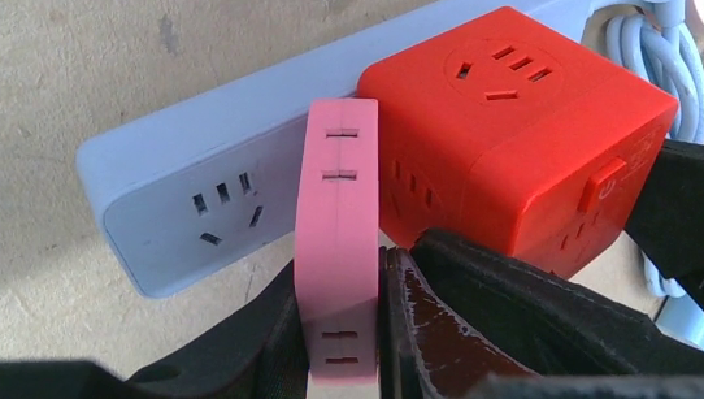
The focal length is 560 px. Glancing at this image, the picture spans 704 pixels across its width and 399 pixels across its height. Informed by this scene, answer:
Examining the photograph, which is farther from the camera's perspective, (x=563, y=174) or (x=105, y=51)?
(x=105, y=51)

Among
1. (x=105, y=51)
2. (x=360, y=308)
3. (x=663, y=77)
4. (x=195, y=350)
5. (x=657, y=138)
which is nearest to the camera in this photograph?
(x=195, y=350)

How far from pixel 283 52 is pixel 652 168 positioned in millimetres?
118

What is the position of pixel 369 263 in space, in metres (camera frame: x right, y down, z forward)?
(0.003, 0.012, 0.105)

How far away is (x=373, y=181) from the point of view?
11.3 centimetres

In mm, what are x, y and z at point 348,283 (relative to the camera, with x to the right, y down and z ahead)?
(0, 16, 105)

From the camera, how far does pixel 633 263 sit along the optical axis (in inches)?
12.30

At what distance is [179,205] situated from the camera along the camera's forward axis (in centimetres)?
13.3

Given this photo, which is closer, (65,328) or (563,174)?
(563,174)

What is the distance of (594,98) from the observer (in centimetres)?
13.2

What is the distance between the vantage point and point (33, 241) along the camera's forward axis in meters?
0.162

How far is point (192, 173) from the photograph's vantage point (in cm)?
13.0

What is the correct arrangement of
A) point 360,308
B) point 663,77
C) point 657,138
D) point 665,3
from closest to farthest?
point 360,308 → point 657,138 → point 665,3 → point 663,77

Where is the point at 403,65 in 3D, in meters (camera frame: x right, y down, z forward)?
(0.014, -0.035, 0.144)

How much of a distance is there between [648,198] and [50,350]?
0.599 feet

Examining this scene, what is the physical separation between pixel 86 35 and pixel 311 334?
0.105 m

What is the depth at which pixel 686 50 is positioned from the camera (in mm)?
229

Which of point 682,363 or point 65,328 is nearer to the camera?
point 682,363

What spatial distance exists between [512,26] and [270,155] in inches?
3.03

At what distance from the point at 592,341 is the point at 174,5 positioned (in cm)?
14.0

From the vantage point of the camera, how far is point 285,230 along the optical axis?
158 millimetres

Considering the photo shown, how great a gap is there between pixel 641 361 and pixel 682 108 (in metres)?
0.206

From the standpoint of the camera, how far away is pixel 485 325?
12.1 centimetres
